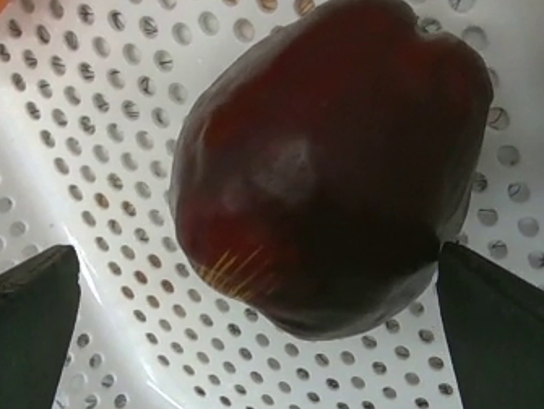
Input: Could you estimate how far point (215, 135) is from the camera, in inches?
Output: It's roughly 5.4 in from the lens.
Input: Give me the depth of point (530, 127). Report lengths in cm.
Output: Maybe 18.1 cm.
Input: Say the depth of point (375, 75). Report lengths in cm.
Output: Approximately 13.7 cm.
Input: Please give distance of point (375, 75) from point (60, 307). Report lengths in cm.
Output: About 8.3 cm, straight-line.
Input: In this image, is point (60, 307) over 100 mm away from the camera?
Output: yes
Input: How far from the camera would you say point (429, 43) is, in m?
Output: Looks like 0.146 m.
